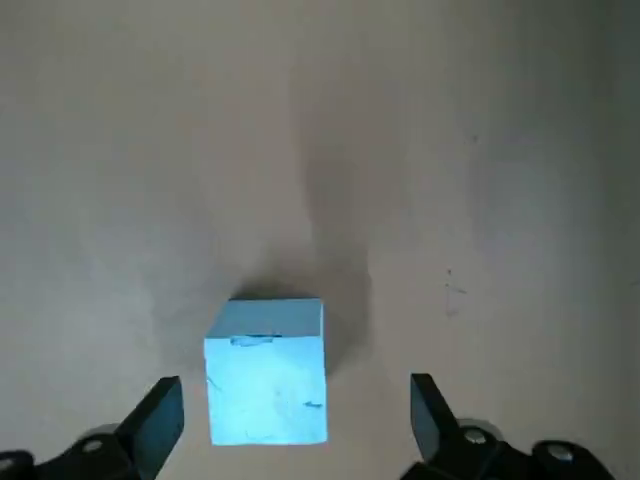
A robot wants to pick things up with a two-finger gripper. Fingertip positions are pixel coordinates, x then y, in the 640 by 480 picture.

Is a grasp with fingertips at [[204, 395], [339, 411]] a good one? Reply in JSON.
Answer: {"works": true}

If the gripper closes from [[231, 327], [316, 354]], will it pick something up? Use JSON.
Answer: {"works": false, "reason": "too_narrow"}

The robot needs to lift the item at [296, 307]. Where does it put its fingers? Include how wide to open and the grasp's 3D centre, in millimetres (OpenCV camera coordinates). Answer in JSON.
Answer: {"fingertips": [[200, 363], [345, 358]], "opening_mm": 77, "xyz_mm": [-26, 63, 204]}

